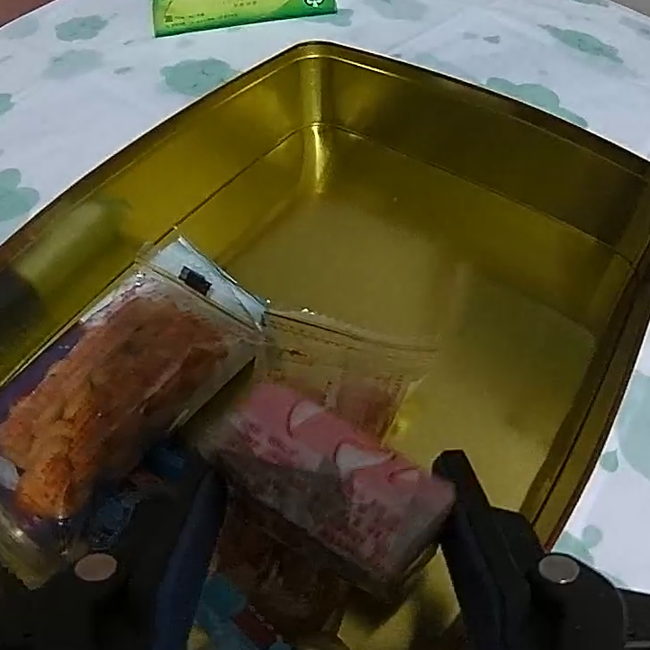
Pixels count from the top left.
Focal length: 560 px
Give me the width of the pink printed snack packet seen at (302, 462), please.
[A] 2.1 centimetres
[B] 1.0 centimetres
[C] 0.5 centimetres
[A]
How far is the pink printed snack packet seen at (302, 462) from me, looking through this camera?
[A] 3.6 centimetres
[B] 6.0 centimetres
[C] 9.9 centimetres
[C]
